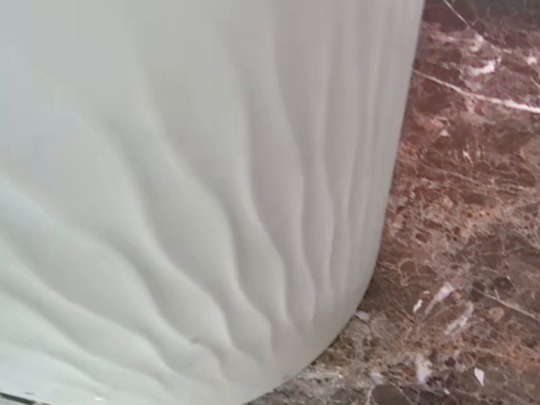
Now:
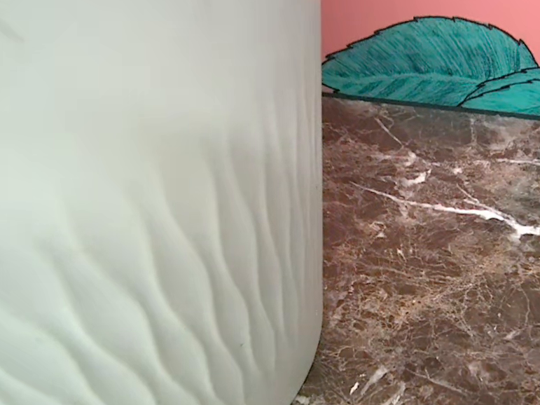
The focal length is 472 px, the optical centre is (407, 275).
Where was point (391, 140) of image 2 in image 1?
[454, 18]
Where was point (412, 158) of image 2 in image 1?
[479, 41]
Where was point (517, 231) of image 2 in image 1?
out of view
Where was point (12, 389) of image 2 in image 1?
[68, 312]
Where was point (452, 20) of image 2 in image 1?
out of view
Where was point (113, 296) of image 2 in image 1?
[195, 200]
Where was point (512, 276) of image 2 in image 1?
out of view
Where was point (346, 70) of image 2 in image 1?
out of view
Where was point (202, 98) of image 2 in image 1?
out of view
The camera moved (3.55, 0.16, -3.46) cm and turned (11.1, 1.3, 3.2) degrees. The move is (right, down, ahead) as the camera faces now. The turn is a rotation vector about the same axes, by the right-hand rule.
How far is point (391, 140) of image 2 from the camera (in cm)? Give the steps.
Same point in image 1: (454, 18)
Lens distortion: small, but non-square pixels can throw off triangulation
Depth by eye ~ 43.7 cm
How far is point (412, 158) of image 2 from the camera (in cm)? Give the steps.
Same point in image 1: (479, 41)
Lens distortion: small, but non-square pixels can throw off triangulation
Depth by eye ~ 42.5 cm
